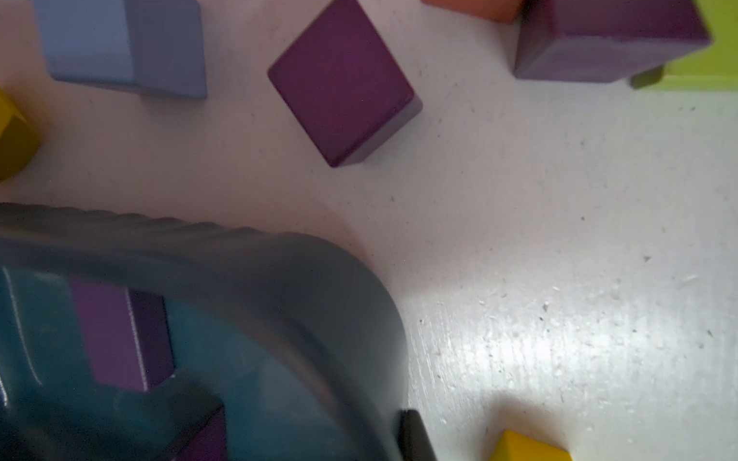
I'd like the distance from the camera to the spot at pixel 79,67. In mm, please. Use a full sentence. The spot at pixel 79,67 lies at roughly 102mm from the camera.
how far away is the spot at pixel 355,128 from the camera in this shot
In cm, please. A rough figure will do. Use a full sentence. The camera is separated from the spot at pixel 355,128 by 9cm.
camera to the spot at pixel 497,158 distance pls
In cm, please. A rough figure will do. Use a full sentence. From the lens, the spot at pixel 497,158 is about 11cm away.
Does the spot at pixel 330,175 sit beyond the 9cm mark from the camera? yep
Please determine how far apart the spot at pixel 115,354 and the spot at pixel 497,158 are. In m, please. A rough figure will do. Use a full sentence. The 3D distance between the spot at pixel 115,354 and the spot at pixel 497,158 comes to 0.16m.
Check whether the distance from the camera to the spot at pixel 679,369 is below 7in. yep
